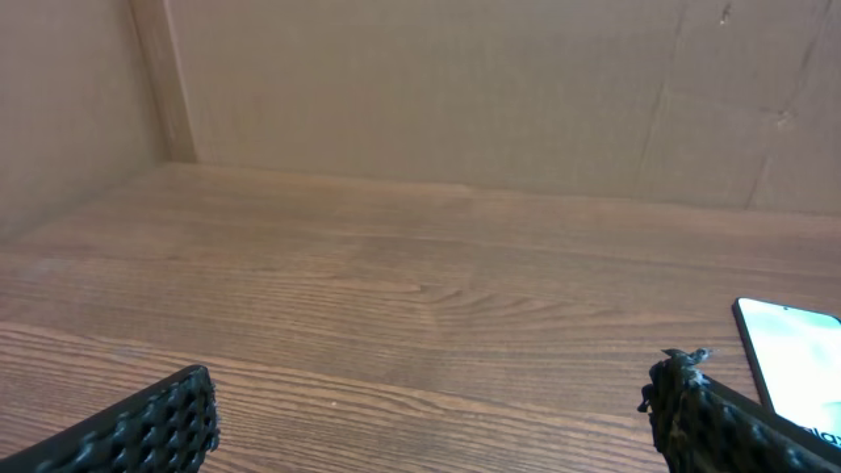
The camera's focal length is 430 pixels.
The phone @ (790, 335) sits 385 millimetres from the gripper's fingertips.
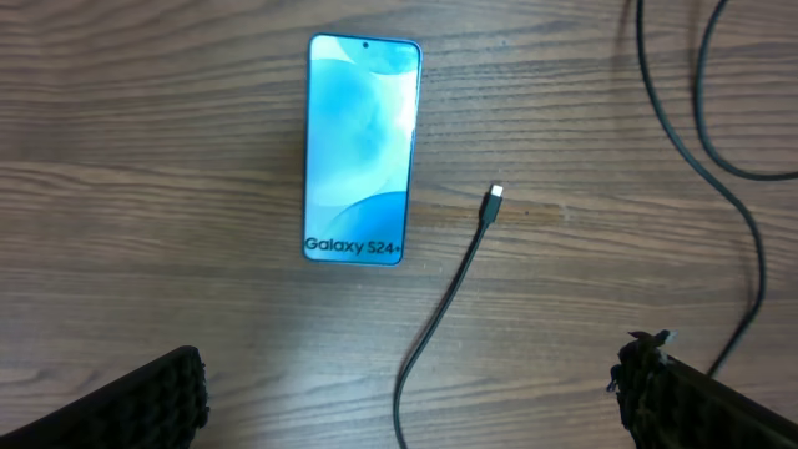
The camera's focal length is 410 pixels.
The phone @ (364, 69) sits 221 millimetres from the gripper's fingertips.
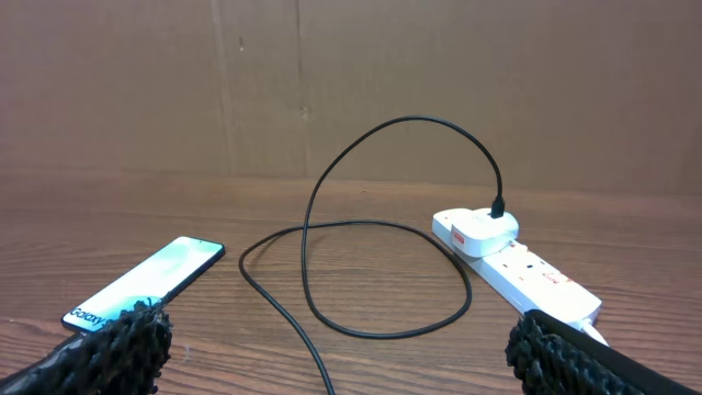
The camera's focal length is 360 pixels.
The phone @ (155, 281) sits 357 millimetres from the gripper's fingertips.
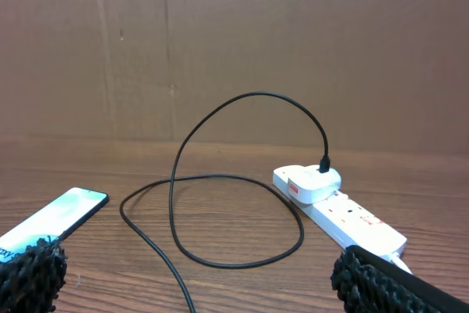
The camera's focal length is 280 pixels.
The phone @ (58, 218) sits 361 millimetres from the gripper's fingertips.
